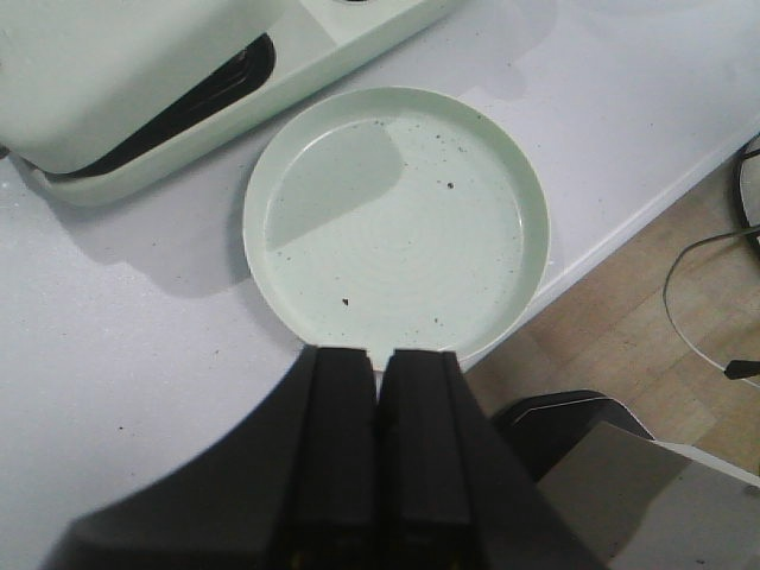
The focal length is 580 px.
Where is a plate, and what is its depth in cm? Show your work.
Position in the image: (397, 219)
Opposite edges: (244, 241), (546, 213)
Size in pixels = sqrt((546 - 244)**2 + (241 - 213)**2) = 303 px
Actual size ~ 18.4 cm
Distance = focal length * actual size / size in pixels = 580 * 18.4 / 303 = 35.2 cm
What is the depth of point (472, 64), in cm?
41.3
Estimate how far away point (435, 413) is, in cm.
9.1
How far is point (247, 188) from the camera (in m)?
0.346
